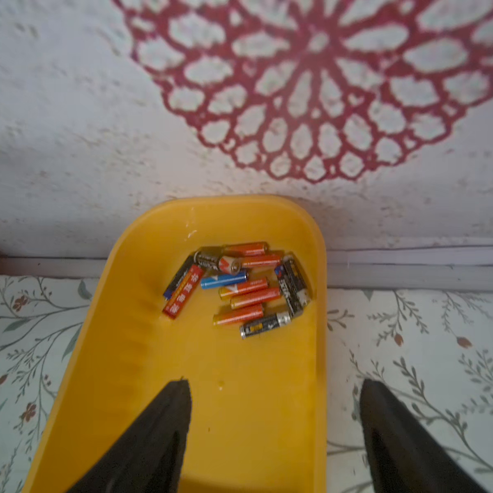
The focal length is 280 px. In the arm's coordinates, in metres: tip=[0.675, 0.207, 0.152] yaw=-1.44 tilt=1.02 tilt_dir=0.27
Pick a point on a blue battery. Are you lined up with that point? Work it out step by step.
Blue battery: at (213, 281)
Going straight down, the gripper lands at: (310, 409)
Error right in the image ~ -0.082 m
Error up in the image ~ 0.092 m
Image right, in the arm's axes = (cos(yaw), sin(yaw)) = (cos(-1.44), sin(-1.44)) = (0.130, -0.991)
Image up, in the arm's axes = (-sin(yaw), cos(yaw)) = (0.991, 0.130)
Move = error right * image right + error up * image up = -0.082 * (0.130, -0.991) + 0.092 * (0.991, 0.130) = (0.081, 0.093) m
Target = tip + move = (0.675, 0.207) + (0.081, 0.093) = (0.756, 0.300) m
Length of the move = sqrt(0.081**2 + 0.093**2) = 0.123 m
Lined up (within 0.02 m)? 0.123 >= 0.02, so no
